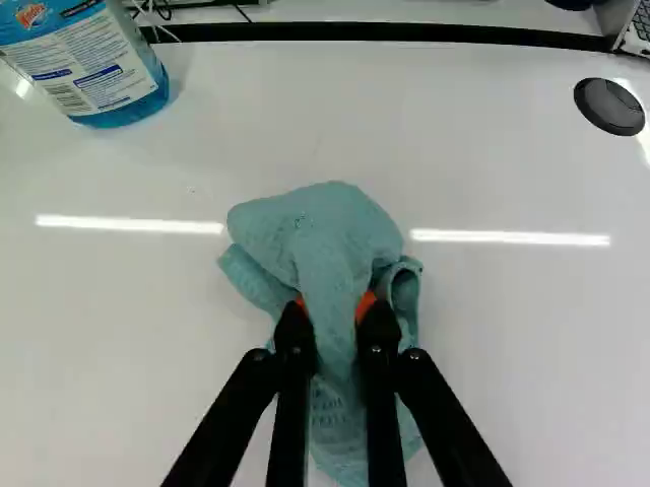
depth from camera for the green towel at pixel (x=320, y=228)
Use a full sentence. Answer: The green towel at pixel (x=320, y=228) has a depth from the camera of 5.0 inches.
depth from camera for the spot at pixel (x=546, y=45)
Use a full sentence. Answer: The spot at pixel (x=546, y=45) has a depth from the camera of 12.1 inches.
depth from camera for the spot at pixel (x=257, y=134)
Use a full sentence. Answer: The spot at pixel (x=257, y=134) has a depth from the camera of 10.3 inches.
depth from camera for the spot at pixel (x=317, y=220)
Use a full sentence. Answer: The spot at pixel (x=317, y=220) has a depth from the camera of 5.1 inches.
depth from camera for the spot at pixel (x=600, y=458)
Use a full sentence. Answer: The spot at pixel (x=600, y=458) has a depth from the camera of 6.7 inches.
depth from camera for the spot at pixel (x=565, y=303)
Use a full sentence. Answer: The spot at pixel (x=565, y=303) has a depth from the camera of 8.1 inches.
